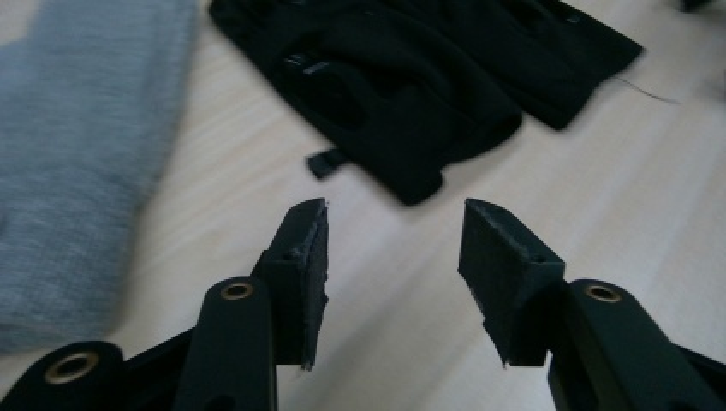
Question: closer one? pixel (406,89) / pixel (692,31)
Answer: pixel (406,89)

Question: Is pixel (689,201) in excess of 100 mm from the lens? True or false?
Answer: true

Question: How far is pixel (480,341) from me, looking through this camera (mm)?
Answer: approximately 145 mm

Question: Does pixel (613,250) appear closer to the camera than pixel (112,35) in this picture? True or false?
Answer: true

